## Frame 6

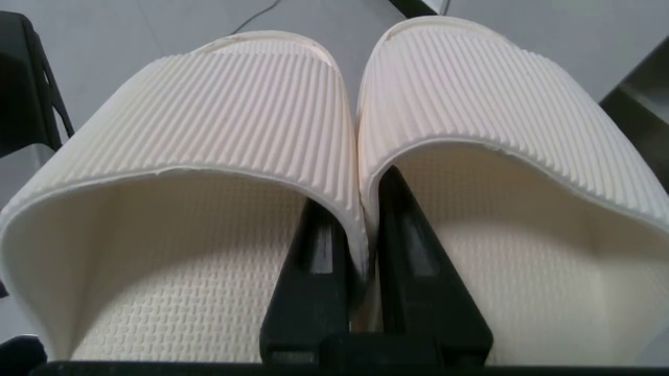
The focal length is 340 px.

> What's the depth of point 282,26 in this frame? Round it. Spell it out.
forty-three inches
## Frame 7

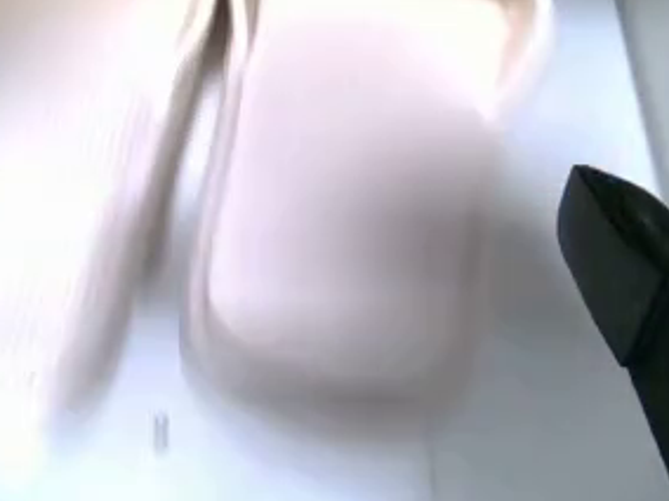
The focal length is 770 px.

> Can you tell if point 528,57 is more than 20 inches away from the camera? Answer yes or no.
no
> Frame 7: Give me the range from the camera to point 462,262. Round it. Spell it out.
eight inches
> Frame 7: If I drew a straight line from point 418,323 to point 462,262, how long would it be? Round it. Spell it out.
one inch
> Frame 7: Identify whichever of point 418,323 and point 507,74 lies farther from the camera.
point 507,74
